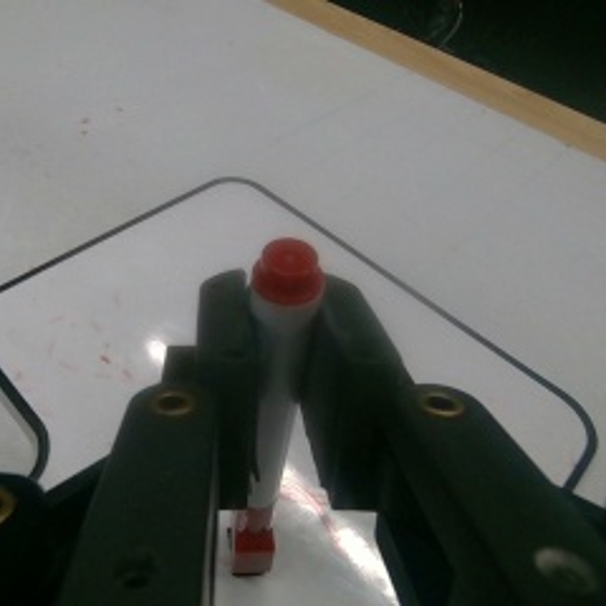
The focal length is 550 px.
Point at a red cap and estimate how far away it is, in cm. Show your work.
Location: (286, 273)
Edges: (253, 271), (319, 271)
Apparent size = 319 - 253 = 66 px
Actual size ≈ 1.0 cm
Depth = focal length * actual size / apparent size = 550 * 1.0 / 66 = 8.3 cm
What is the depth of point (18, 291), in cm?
22.8
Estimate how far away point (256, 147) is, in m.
0.32
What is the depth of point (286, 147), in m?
0.32
